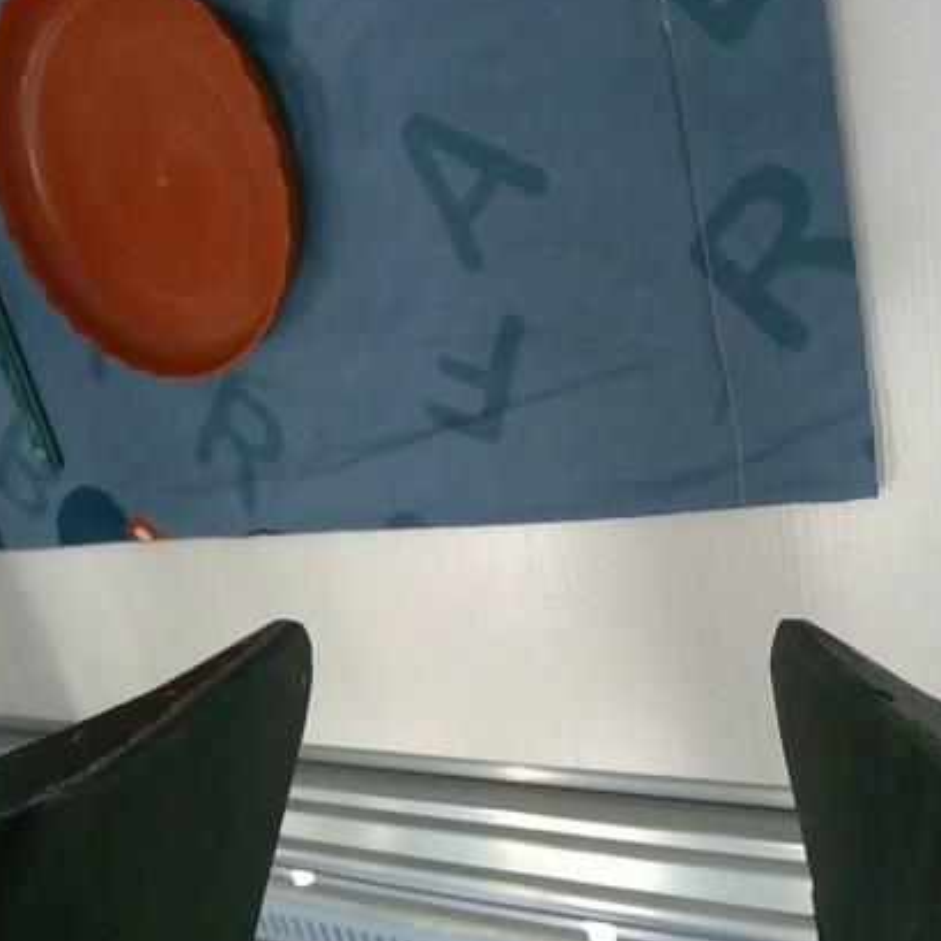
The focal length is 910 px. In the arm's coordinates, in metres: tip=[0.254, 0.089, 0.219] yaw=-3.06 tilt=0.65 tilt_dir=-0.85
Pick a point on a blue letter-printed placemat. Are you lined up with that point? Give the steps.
Blue letter-printed placemat: pixel (574, 297)
Going straight down, the gripper lands at: (778, 381)
Offset right in the picture ≈ -0.080 m
Offset up in the picture ≈ 0.025 m
Picture right, in the arm's axes = (cos(yaw), sin(yaw)) = (cos(-3.06), sin(-3.06)) = (-0.997, -0.082)
Picture up, in the arm's axes = (-sin(yaw), cos(yaw)) = (0.082, -0.997)
Move = offset right × picture right + offset up × picture up = -0.080 × (-0.997, -0.082) + 0.025 × (0.082, -0.997) = (0.082, -0.018) m
Target = tip + move = (0.254, 0.089) + (0.082, -0.018) = (0.336, 0.071) m
Distance to move = √(0.082² + (-0.018)²) = 0.084 m
Lined up (within 0.02 m)? 0.084 ≥ 0.02, so no
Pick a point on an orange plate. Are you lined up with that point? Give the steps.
Orange plate: pixel (134, 132)
Going straight down, the gripper lands at: (778, 381)
Offset right in the picture ≈ -0.289 m
Offset up in the picture ≈ 0.084 m
Picture right, in the arm's axes = (cos(yaw), sin(yaw)) = (cos(-3.06), sin(-3.06)) = (-0.997, -0.082)
Picture up, in the arm's axes = (-sin(yaw), cos(yaw)) = (0.082, -0.997)
Move = offset right × picture right + offset up × picture up = -0.289 × (-0.997, -0.082) + 0.084 × (0.082, -0.997) = (0.295, -0.060) m
Target = tip + move = (0.254, 0.089) + (0.295, -0.060) = (0.549, 0.029) m
Distance to move = √(0.295² + (-0.060)²) = 0.301 m
Lined up (within 0.02 m)? 0.301 ≥ 0.02, so no
